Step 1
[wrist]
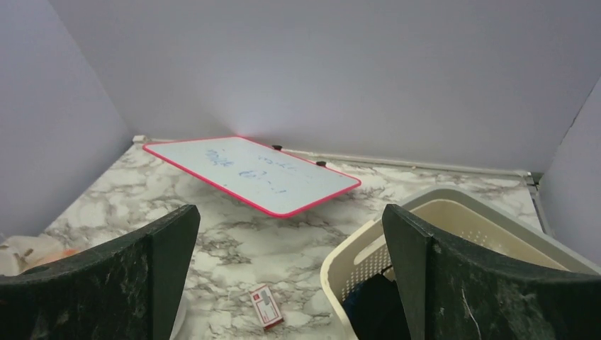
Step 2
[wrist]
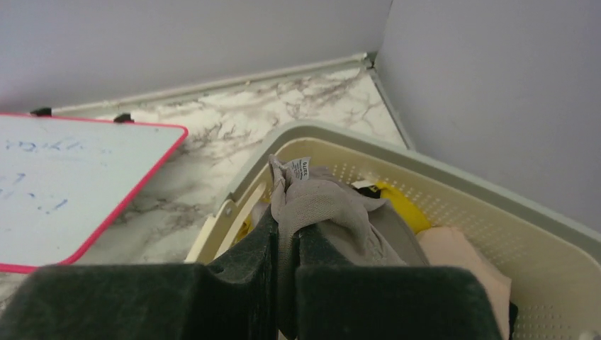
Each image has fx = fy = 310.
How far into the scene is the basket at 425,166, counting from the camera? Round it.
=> 12 inches.
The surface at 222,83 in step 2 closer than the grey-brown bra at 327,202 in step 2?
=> No.
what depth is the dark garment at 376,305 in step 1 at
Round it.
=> 17 inches.
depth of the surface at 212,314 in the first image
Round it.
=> 22 inches.
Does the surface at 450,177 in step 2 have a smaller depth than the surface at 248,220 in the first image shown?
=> Yes.
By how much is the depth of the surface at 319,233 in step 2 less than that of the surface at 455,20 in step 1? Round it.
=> 18 inches.
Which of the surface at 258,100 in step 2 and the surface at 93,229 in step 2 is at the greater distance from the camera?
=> The surface at 258,100 in step 2.
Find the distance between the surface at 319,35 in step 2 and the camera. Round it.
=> 23 inches.
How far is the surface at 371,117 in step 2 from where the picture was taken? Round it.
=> 23 inches.
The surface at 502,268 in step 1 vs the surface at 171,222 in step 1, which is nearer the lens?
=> The surface at 502,268 in step 1.
